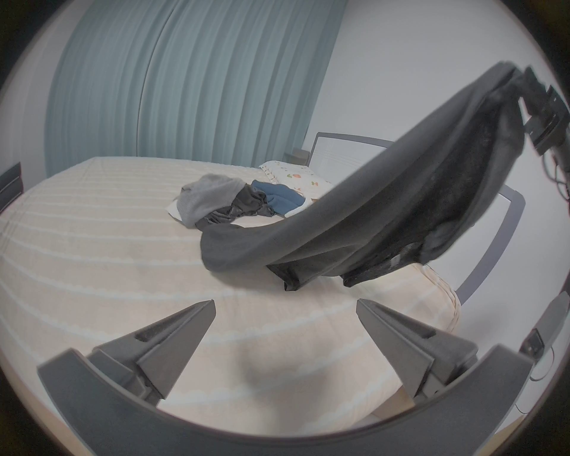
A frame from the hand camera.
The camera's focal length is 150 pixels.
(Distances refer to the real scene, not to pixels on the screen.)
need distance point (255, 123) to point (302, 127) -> about 0.52 m
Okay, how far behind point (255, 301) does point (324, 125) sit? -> about 0.98 m
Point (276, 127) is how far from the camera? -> about 1.44 m
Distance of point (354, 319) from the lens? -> about 0.25 m
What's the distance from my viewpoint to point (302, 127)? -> about 1.50 m
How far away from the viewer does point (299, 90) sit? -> about 1.26 m
